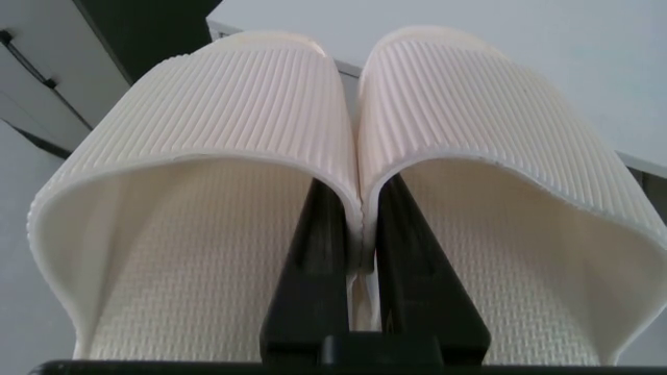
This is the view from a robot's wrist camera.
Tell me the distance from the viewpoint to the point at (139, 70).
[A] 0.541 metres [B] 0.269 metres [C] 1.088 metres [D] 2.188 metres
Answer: A
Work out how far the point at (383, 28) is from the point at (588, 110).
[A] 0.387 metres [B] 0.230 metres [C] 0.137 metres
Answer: B
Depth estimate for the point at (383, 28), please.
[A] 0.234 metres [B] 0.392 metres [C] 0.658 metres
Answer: B
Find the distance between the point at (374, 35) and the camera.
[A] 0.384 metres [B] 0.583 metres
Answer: A
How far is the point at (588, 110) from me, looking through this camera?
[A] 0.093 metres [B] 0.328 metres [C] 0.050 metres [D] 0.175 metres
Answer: B
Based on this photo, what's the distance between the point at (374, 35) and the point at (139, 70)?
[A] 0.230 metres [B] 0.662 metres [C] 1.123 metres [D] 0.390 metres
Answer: D
